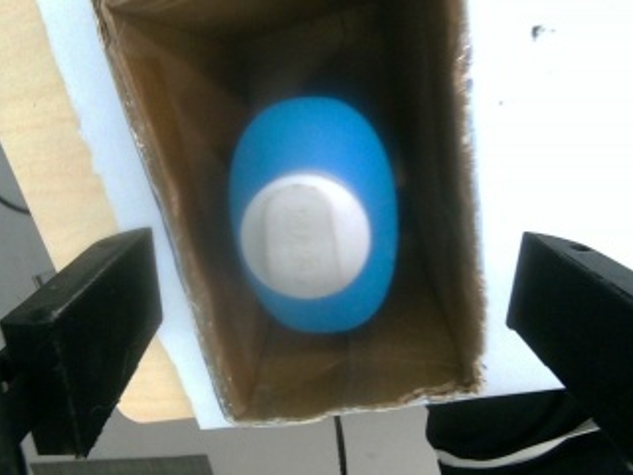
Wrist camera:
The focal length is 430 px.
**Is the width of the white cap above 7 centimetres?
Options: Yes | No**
No

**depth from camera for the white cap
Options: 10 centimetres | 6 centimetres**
10 centimetres

